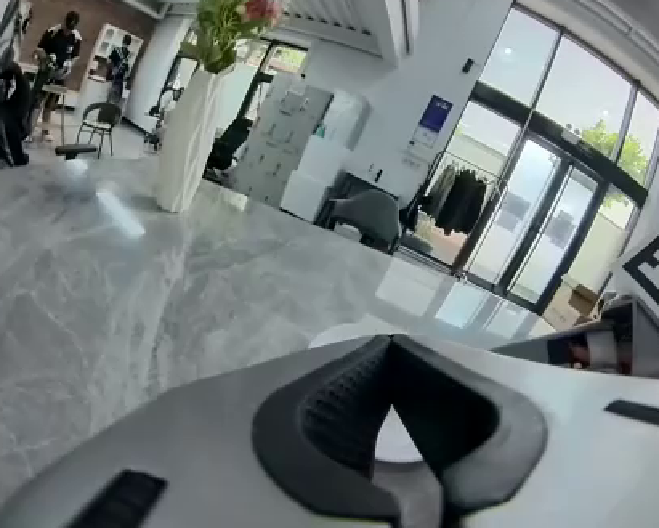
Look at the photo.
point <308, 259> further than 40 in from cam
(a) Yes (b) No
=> (b)
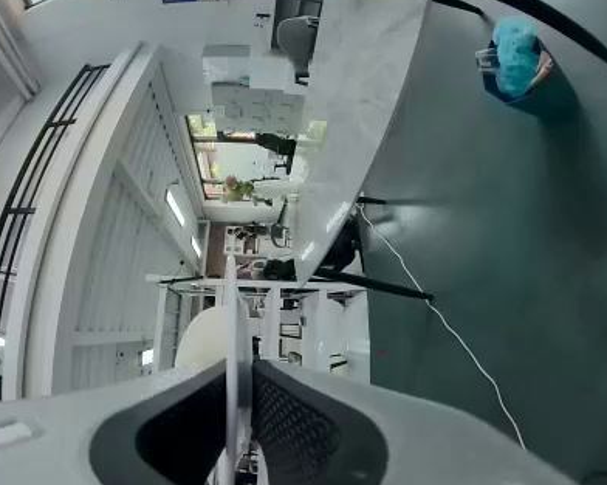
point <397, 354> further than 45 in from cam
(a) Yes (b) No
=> (a)
